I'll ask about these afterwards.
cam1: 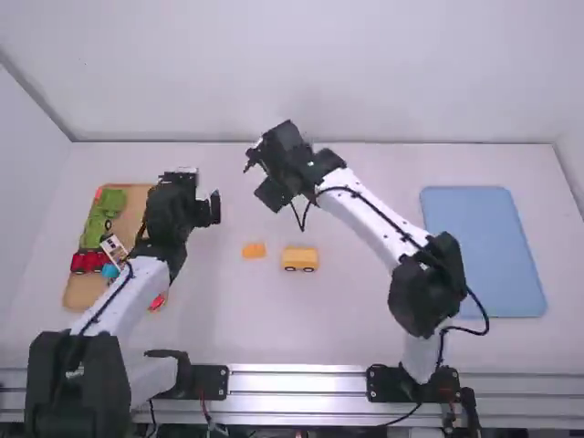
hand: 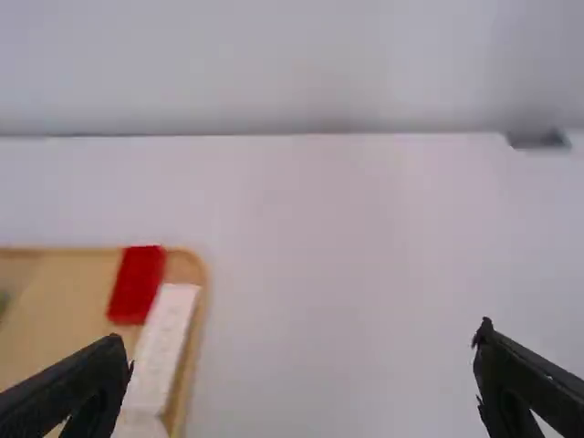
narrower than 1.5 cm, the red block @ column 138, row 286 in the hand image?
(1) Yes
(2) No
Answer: 2
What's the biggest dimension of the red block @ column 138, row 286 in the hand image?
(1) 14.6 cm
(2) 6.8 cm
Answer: 2
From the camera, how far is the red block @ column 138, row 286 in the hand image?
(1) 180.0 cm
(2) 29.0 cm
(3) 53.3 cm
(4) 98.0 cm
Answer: 2
